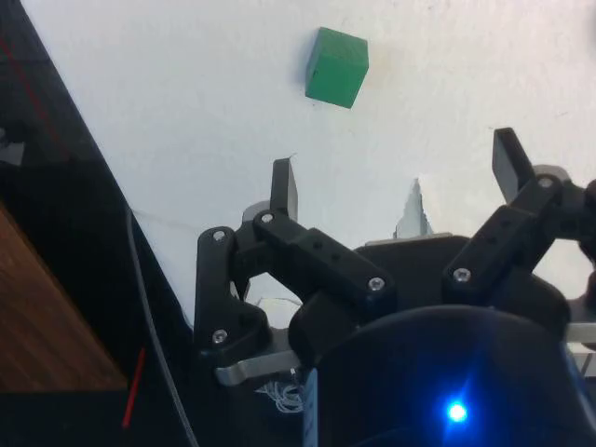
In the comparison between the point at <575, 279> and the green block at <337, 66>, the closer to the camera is the green block at <337, 66>.
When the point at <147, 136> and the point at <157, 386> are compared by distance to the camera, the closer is the point at <147, 136>.
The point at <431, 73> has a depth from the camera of 58.6 cm.
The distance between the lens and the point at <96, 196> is 116.3 cm.
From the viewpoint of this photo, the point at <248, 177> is 69.8 cm away.
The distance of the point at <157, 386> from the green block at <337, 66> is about 87.3 cm.
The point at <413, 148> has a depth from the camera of 65.7 cm.
